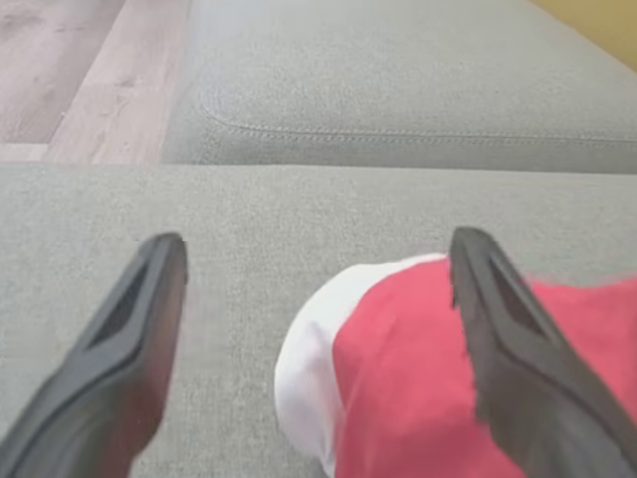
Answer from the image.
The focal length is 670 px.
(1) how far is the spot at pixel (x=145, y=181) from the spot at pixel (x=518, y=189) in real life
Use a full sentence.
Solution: The spot at pixel (x=145, y=181) lies at a distance from the spot at pixel (x=518, y=189) of about 24.9 cm.
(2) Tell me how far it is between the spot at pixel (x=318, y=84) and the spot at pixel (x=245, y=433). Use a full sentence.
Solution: The 3D distance between the spot at pixel (x=318, y=84) and the spot at pixel (x=245, y=433) comes to 45.6 cm.
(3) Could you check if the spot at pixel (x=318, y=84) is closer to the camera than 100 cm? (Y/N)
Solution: Y
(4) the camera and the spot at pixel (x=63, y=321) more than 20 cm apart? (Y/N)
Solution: Y
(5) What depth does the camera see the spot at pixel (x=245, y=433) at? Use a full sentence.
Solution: The spot at pixel (x=245, y=433) has a depth from the camera of 25.9 cm.
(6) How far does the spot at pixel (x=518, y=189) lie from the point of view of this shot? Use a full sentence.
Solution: The distance from the camera to the spot at pixel (x=518, y=189) is 45.2 cm.
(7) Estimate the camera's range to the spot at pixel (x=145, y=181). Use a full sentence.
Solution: From the lens, the spot at pixel (x=145, y=181) is about 43.3 cm away.
